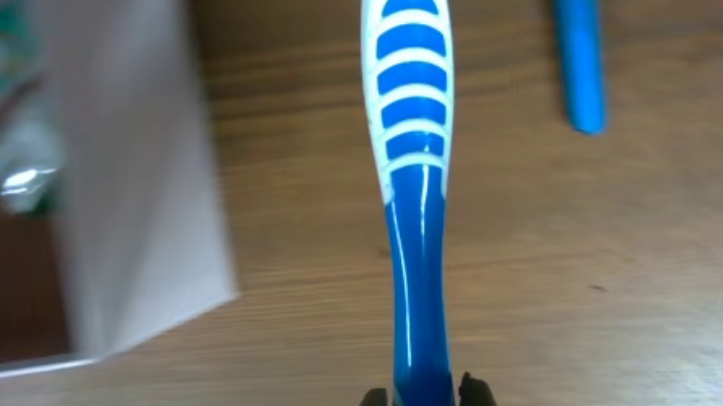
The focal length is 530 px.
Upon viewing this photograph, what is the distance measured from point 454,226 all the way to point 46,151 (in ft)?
0.556

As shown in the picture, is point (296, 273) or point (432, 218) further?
point (296, 273)

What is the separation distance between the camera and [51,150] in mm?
222

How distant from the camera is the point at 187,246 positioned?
0.210 metres

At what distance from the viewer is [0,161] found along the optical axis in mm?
229

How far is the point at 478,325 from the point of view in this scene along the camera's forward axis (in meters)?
0.221

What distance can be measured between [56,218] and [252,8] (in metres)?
0.137

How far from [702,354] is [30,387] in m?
0.314

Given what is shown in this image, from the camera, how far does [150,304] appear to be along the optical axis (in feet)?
0.595

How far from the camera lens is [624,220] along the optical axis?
0.678 ft

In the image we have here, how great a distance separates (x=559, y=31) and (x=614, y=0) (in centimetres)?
2.6

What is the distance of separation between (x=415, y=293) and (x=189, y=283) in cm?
14.6

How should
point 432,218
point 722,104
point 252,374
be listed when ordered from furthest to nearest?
point 252,374, point 722,104, point 432,218

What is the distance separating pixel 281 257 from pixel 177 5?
11.7cm

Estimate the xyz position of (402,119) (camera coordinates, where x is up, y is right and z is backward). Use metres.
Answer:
(0.014, 0.007, -0.088)

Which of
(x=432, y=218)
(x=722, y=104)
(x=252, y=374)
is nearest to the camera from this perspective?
(x=432, y=218)

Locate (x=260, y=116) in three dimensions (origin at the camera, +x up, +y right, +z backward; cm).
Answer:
(3.8, -4.4, -23.8)

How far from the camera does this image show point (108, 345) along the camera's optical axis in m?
0.158

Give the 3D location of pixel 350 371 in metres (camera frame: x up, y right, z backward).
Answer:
(-0.075, -0.005, -0.234)

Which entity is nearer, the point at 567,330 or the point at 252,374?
the point at 567,330

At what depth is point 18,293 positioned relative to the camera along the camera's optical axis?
0.267 metres

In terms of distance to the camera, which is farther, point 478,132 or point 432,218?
point 478,132

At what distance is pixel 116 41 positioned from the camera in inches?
7.37
